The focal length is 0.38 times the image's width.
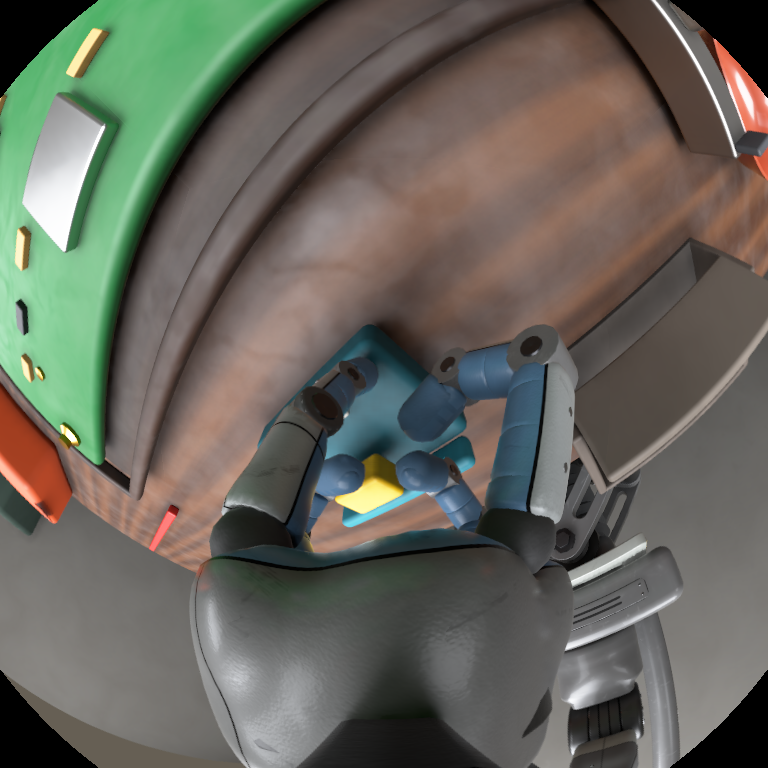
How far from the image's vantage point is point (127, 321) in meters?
0.116

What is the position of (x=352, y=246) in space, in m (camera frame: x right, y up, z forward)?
(-0.014, 0.063, 0.121)

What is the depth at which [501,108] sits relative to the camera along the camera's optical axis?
0.257 feet

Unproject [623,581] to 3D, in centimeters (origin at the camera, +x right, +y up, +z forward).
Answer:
(28.3, -23.3, 19.7)

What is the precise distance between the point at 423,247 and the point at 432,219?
0.014m

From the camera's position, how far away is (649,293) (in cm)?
12.1

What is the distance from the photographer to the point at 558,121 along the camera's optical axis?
77 millimetres

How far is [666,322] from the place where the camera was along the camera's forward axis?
9.7 cm

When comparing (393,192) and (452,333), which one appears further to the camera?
(452,333)

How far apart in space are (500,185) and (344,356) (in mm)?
109

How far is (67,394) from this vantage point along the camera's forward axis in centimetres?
11.6

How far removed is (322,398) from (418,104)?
12.7cm

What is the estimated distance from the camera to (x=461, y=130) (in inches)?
3.44

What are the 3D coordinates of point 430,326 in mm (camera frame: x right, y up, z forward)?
(24, 30, 146)

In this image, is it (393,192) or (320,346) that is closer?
(393,192)

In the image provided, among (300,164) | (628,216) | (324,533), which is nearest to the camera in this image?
(300,164)

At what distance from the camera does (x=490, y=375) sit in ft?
0.231

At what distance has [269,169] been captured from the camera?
7.0cm

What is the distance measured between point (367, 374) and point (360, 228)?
66 millimetres

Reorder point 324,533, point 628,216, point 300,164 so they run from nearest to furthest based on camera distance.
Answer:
point 300,164 → point 628,216 → point 324,533

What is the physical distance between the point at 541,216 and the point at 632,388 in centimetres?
9.3

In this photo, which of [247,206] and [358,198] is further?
[358,198]

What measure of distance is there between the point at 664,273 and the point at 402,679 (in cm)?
22.4
